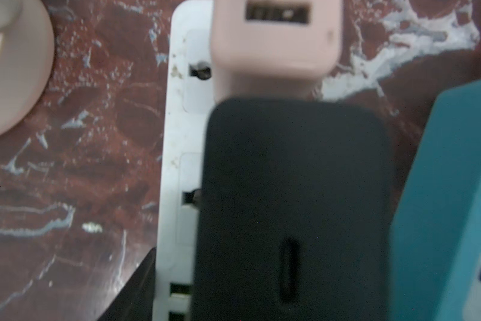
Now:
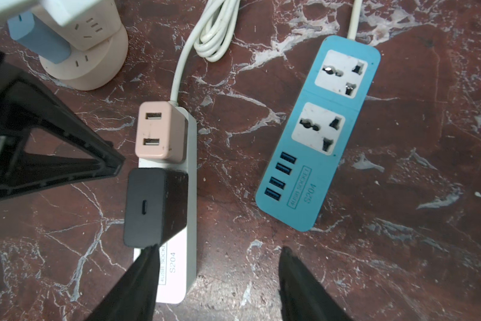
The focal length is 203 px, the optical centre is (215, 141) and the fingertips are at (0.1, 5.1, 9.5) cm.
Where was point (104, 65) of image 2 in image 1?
out of view
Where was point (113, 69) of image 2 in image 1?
[23, 99]
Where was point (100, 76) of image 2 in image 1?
out of view
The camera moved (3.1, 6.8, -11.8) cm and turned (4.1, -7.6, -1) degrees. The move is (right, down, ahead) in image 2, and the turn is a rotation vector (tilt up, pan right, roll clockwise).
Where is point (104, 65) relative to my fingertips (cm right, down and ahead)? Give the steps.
In image 1: out of view, so can't triangulate
Depth by eye: about 23.2 cm
Right of the camera: about -12.7 cm
Down from the camera: about -8.1 cm
Offset = (right, down, depth) - fingertips = (-12.7, -8.1, 23.2) - (0.1, 5.1, 9.5) = (-12.8, -13.2, 13.7) cm
Between the fingers? no
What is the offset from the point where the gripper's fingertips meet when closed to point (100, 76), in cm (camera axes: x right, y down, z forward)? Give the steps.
In image 1: out of view, so can't triangulate
Depth by eye: about 23.9 cm
Right of the camera: about -13.5 cm
Down from the camera: about -7.1 cm
Offset = (right, down, depth) - fingertips = (-13.5, -7.1, 23.9) - (0.1, 5.1, 9.5) = (-13.6, -12.2, 14.4) cm
Between the fingers? no
